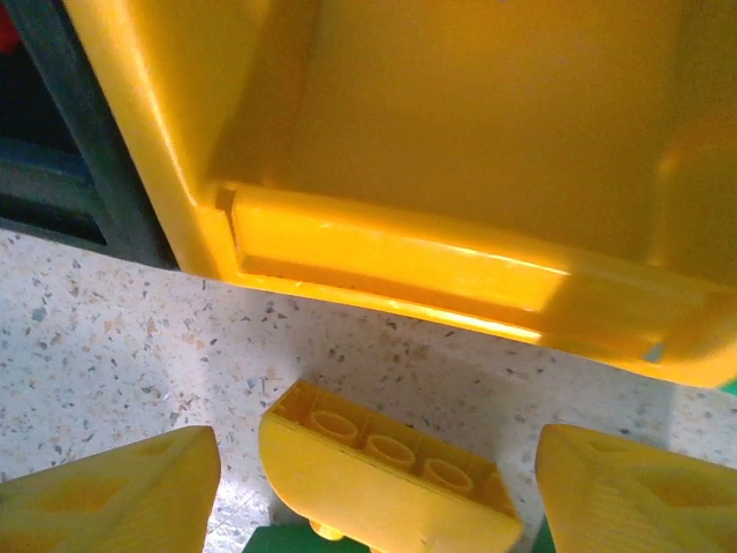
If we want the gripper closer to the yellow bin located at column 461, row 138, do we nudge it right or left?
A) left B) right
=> B)
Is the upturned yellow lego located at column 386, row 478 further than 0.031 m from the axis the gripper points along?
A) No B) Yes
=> A)
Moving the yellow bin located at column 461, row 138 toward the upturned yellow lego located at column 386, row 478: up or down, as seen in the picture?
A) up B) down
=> B)
